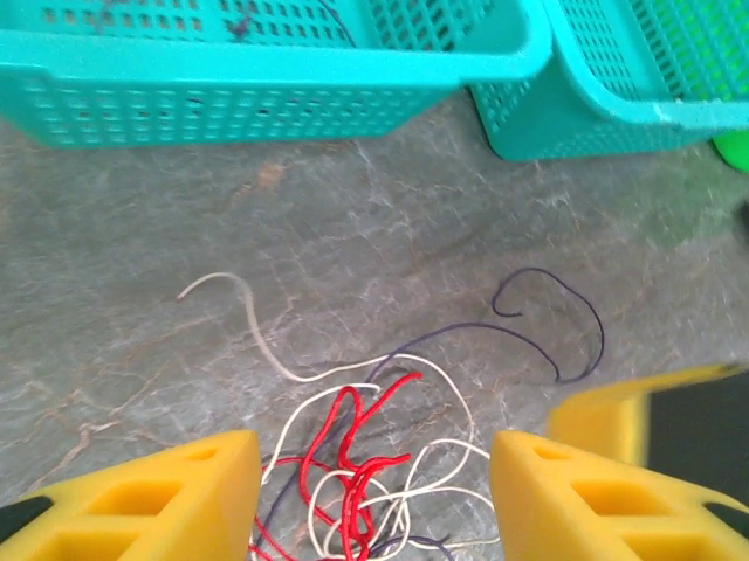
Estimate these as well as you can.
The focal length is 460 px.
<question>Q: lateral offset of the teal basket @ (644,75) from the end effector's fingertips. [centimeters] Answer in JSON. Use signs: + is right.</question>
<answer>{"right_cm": 23.6}</answer>
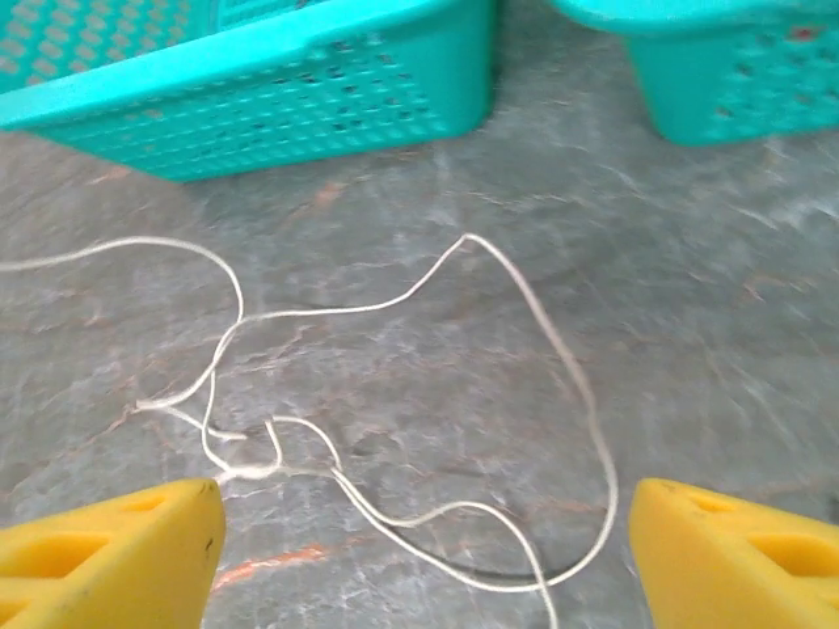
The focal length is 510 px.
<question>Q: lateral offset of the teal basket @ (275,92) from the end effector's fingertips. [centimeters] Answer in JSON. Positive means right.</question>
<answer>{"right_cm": -5.7}</answer>
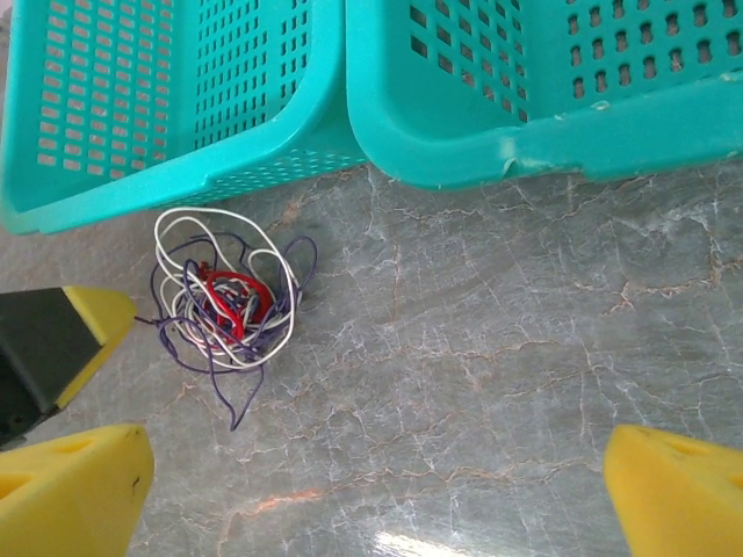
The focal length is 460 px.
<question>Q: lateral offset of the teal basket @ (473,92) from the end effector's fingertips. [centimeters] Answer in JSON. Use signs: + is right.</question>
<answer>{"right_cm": 3.5}</answer>
